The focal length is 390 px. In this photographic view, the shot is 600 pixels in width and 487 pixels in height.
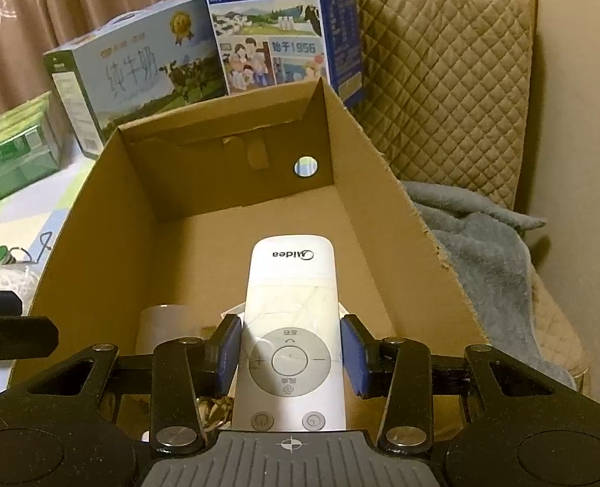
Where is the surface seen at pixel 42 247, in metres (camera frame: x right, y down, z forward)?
(-0.335, 0.008, 0.432)

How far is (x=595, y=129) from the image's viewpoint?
21.27 inches

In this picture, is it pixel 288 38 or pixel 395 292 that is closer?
pixel 395 292

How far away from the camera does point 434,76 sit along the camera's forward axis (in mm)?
620

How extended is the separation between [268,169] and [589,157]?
2.002 ft

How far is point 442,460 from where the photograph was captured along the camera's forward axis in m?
0.05

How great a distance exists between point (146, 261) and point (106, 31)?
36.1 centimetres

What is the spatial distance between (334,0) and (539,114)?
0.54 m

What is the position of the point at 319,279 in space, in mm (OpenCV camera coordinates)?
(8, 15, 158)

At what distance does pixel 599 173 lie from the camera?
556 mm

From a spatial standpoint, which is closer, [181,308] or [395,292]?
[395,292]

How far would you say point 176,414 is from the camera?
6.2cm

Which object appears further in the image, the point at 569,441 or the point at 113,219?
the point at 113,219

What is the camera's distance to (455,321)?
0.16 m

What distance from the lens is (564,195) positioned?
0.69m

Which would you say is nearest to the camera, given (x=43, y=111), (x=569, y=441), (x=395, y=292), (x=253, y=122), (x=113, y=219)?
(x=569, y=441)

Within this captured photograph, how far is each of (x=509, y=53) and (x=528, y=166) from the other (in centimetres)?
31.5

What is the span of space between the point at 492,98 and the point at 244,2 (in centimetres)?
47.4

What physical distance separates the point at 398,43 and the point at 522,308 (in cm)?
49.6

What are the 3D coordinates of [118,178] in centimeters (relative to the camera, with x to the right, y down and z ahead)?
(-16.7, -6.0, 33.1)

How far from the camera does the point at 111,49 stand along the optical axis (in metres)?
0.47

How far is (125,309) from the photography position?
0.964 feet

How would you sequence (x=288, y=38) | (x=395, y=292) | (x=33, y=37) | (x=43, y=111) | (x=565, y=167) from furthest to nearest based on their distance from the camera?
(x=33, y=37) → (x=565, y=167) → (x=43, y=111) → (x=288, y=38) → (x=395, y=292)
